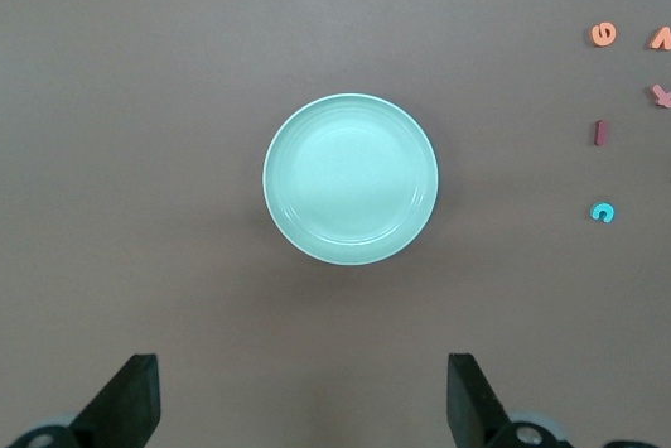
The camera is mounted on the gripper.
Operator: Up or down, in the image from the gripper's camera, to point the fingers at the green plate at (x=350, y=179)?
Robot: up
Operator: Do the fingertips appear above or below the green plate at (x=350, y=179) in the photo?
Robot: below
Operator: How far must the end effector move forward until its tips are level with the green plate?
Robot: 41 centimeters
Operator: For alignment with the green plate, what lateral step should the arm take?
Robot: right 3 centimeters
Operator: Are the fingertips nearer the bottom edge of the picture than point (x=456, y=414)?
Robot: no
